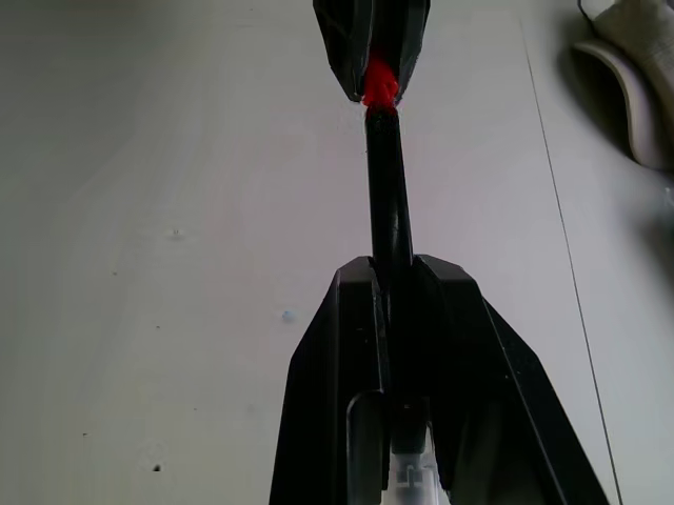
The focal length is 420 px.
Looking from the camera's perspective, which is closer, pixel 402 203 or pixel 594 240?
pixel 402 203

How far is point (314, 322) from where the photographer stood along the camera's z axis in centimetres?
7.1

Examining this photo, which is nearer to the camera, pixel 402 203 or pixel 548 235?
pixel 402 203

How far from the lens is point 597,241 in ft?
0.948

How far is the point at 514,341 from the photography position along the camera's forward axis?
0.216 ft

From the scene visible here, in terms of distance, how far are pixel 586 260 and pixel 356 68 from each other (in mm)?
246

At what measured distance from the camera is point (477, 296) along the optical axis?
7.2cm

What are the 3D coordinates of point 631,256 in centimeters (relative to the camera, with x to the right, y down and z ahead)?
(21.4, 0.3, 29.4)

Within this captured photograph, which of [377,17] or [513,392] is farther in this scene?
[377,17]

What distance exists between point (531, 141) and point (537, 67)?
0.270 ft

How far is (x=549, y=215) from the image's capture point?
0.311 meters

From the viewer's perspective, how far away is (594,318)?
259 millimetres

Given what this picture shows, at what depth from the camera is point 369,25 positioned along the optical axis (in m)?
0.099

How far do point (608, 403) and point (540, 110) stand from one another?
233mm

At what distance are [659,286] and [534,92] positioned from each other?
18.8 centimetres

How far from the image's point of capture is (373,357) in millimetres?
62

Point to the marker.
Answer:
[389, 179]

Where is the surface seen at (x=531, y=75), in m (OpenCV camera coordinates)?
(0.180, -0.160, 0.371)
